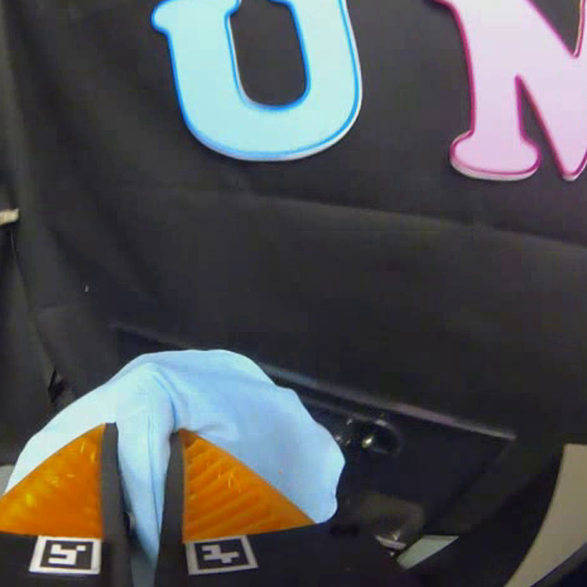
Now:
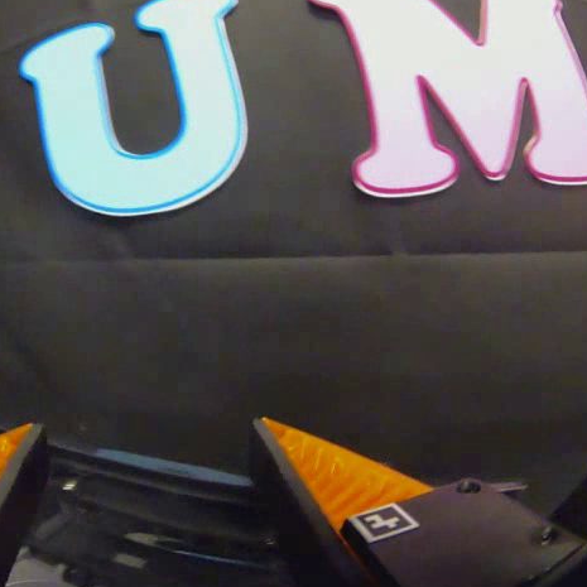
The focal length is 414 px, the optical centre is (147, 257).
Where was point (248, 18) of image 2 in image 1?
[367, 0]
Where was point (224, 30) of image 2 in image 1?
[345, 8]
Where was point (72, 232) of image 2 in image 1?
[198, 167]
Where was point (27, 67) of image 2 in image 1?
[158, 19]
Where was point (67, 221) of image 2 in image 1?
[194, 157]
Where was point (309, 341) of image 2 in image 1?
[392, 288]
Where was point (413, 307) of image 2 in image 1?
[480, 275]
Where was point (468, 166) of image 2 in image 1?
[549, 162]
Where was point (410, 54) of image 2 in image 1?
[512, 55]
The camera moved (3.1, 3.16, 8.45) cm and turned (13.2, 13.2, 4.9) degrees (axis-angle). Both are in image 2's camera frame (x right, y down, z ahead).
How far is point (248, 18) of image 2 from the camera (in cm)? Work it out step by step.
Same point in image 1: (367, 0)
Lens distortion: too large to triangulate
Depth by eye ≈ 41.3 cm
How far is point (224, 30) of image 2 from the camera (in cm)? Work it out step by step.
Same point in image 1: (345, 8)
Lens distortion: too large to triangulate
Depth by eye ≈ 42.9 cm
